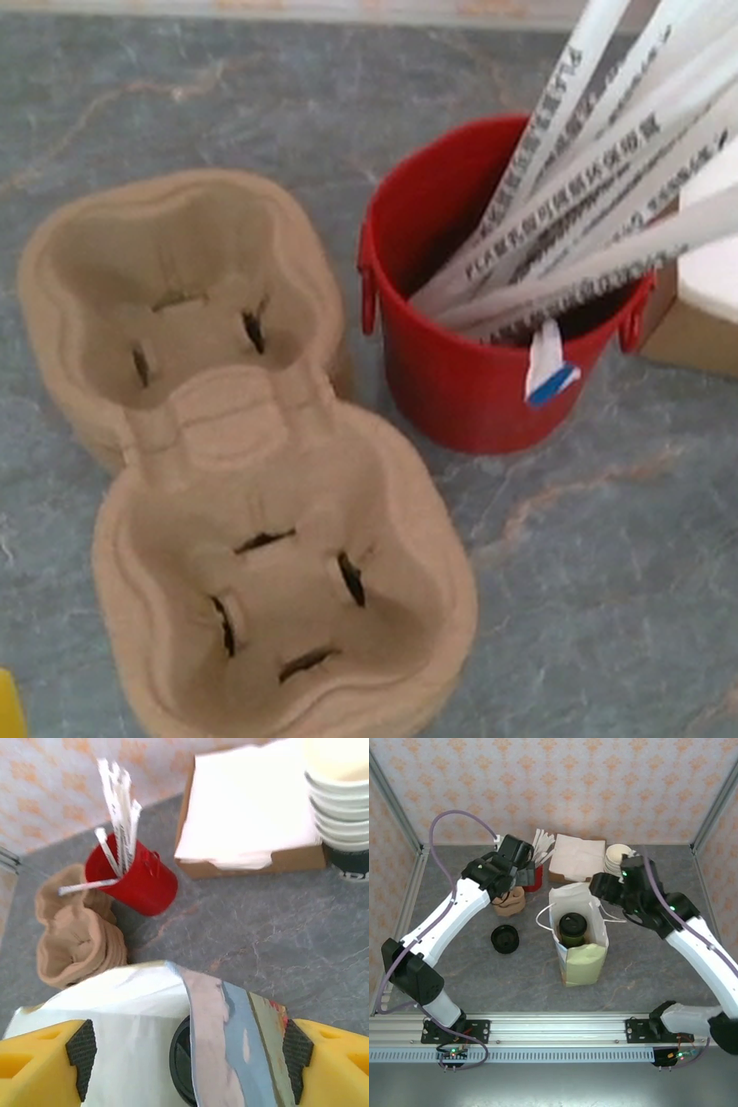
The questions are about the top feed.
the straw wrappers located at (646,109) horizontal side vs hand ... right
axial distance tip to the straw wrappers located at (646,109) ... 0.200 m
